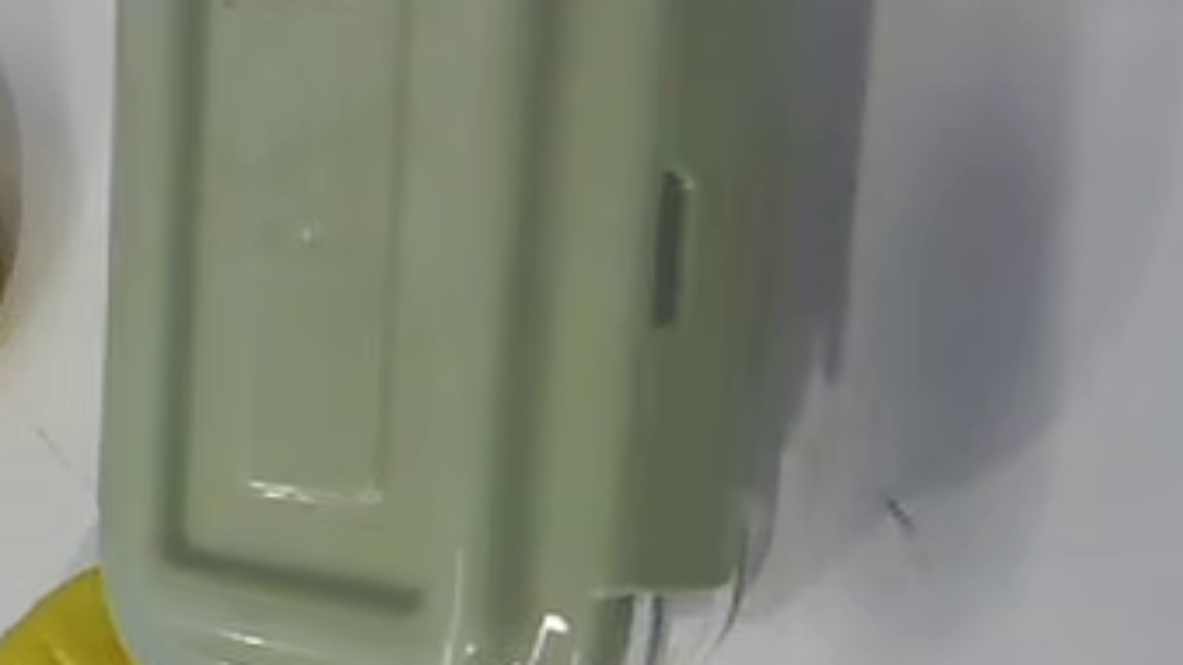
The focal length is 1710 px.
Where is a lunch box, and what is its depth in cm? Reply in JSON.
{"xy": [432, 239], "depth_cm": 21.9}
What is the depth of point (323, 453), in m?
0.235
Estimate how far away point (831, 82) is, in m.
0.248
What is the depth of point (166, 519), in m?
0.257
